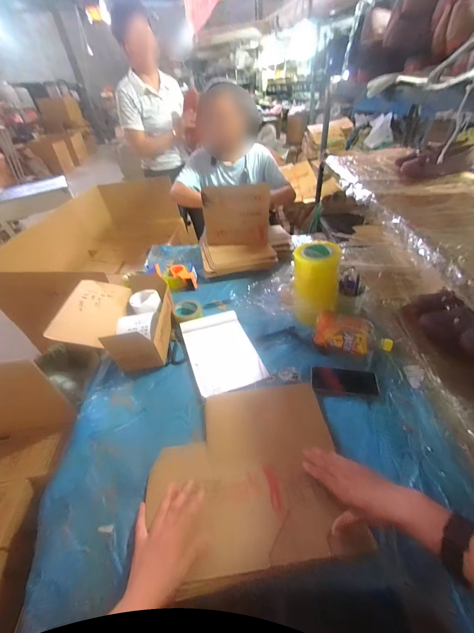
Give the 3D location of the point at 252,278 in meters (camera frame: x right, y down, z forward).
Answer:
(0.066, -0.163, 1.093)

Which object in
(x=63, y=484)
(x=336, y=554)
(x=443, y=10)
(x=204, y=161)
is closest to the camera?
(x=336, y=554)

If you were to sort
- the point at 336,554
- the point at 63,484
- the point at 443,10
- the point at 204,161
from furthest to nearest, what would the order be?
1. the point at 204,161
2. the point at 443,10
3. the point at 63,484
4. the point at 336,554

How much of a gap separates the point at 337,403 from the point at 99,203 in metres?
1.984

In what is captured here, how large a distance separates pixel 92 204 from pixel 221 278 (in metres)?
1.323

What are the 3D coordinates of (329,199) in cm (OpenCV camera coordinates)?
(55.1, -69.3, 151.3)

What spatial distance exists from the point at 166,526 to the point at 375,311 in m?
0.843

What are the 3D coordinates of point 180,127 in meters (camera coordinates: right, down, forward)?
(-0.348, -1.166, 1.572)

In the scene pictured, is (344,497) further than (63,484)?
No

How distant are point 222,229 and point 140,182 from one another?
1.057m

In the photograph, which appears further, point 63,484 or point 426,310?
point 426,310

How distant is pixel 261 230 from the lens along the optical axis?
1131 mm

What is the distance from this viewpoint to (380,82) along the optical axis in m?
0.697

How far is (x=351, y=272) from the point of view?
85.1 centimetres

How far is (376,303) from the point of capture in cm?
90.1

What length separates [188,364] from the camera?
73.6cm

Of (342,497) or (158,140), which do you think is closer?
(342,497)

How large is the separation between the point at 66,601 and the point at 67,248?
1482 mm

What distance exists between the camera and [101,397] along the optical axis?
67.1cm

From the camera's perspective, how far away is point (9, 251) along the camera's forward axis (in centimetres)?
113.1

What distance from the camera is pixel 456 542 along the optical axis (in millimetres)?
327

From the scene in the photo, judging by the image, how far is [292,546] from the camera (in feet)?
1.451

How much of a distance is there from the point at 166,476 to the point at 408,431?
543 mm
